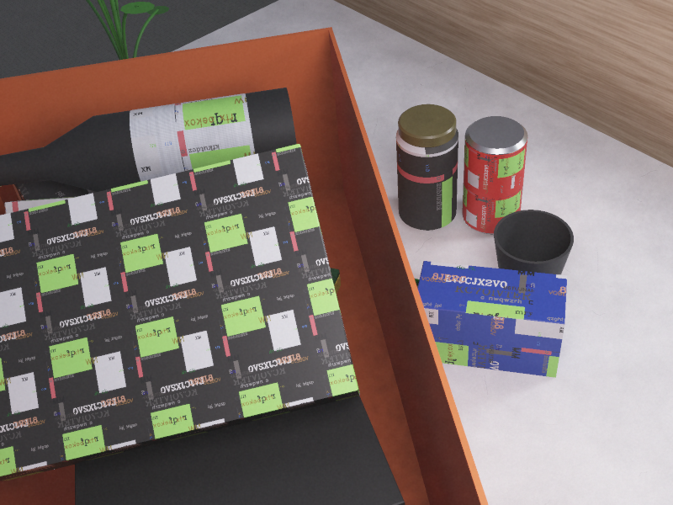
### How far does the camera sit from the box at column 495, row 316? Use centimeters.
79

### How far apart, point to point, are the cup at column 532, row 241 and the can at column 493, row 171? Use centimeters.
9

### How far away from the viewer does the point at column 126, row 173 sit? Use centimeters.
80

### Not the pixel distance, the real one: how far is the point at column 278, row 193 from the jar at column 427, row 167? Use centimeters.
31

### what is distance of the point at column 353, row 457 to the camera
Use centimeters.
61

